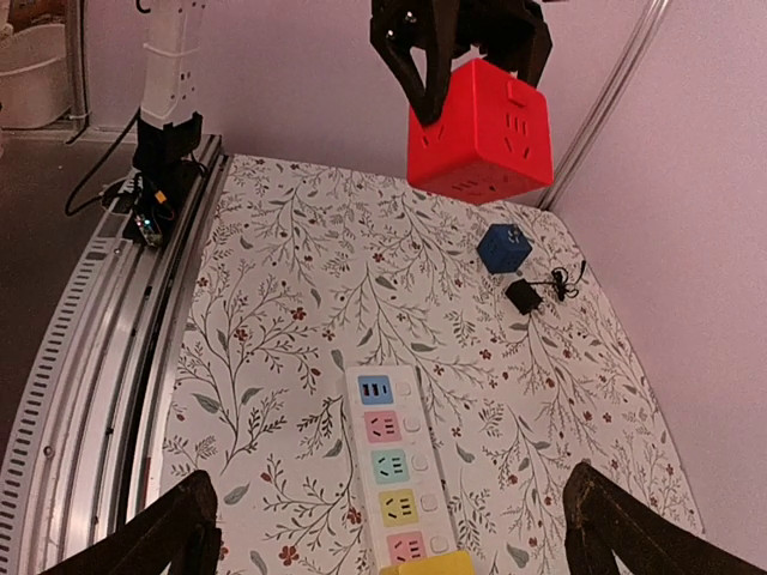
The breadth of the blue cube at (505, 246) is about eight centimetres.
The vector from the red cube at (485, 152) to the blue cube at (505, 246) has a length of forty-six centimetres.
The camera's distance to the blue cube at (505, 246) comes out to sixty-two centimetres.
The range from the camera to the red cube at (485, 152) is eighteen centimetres.
